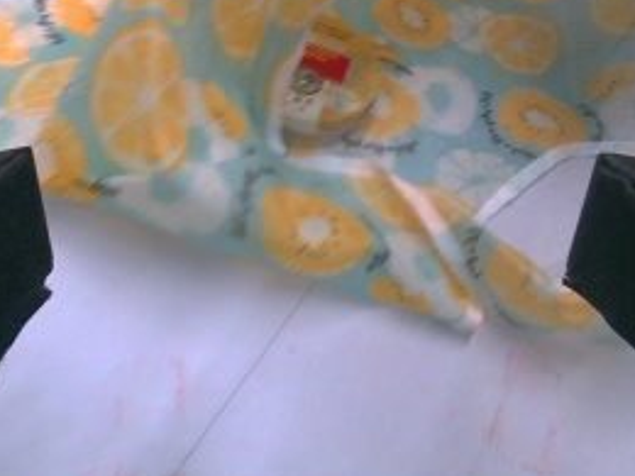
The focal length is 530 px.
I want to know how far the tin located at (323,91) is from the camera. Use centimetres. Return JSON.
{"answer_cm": 24.9}
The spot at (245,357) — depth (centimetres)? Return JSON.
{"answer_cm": 21.3}
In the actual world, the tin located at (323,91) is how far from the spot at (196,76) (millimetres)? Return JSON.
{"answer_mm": 75}
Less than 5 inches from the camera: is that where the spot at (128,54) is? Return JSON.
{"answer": false}
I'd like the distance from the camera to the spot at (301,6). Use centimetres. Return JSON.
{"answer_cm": 21.2}
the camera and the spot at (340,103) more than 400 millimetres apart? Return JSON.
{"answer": false}
